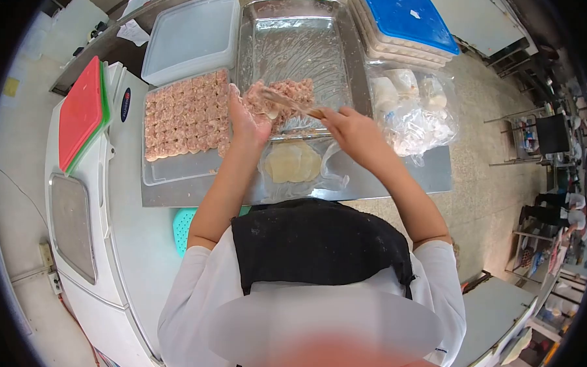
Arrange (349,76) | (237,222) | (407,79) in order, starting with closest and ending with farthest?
(237,222) < (407,79) < (349,76)

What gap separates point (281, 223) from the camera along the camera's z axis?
26.4 cm

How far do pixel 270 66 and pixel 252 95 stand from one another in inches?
8.82

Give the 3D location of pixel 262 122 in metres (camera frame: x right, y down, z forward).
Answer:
(-0.059, -0.115, 0.365)

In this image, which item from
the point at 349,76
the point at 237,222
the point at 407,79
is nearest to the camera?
the point at 237,222

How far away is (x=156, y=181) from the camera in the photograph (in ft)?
1.648

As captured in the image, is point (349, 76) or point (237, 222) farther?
point (349, 76)

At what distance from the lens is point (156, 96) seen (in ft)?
1.517

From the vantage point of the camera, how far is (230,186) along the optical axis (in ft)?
1.070

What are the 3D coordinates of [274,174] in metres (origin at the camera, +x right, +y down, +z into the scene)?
(-0.048, -0.021, 0.502)

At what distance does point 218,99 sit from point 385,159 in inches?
16.85

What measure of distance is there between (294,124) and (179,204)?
1.304 ft

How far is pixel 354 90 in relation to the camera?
0.483m

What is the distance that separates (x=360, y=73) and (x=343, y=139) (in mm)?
273

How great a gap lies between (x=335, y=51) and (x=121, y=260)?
0.989 m

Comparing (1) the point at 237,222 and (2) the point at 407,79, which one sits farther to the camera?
(2) the point at 407,79

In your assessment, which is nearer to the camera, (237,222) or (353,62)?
(237,222)

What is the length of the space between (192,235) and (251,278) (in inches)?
7.45

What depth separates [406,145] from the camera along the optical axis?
1.538 ft

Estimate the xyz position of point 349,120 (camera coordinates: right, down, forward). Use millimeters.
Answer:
(86, -97, 288)

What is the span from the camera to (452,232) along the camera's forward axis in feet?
4.263

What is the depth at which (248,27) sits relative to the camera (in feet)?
1.506

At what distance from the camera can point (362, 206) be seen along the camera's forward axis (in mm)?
1309
